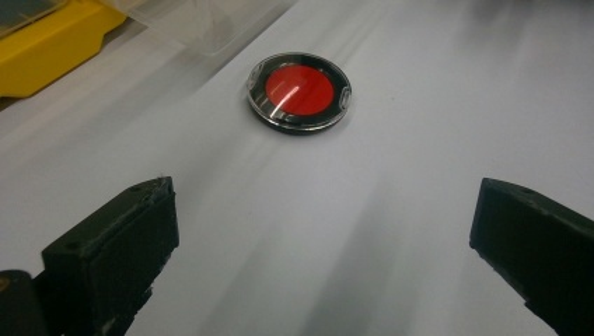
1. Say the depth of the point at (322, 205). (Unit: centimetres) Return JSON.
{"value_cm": 15.2}
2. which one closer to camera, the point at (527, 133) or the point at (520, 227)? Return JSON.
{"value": "point at (520, 227)"}
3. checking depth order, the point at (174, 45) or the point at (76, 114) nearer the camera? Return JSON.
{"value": "point at (76, 114)"}
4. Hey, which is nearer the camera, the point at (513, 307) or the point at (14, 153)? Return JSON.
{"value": "point at (513, 307)"}
